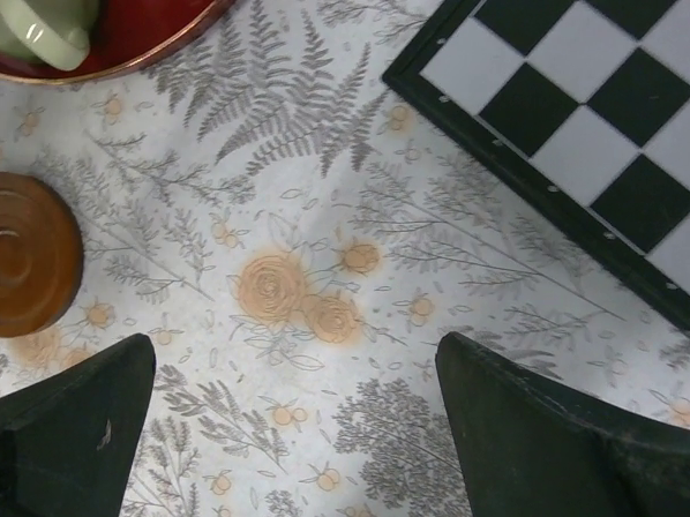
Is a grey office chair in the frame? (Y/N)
N

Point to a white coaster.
white coaster not visible

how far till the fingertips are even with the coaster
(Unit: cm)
14.6

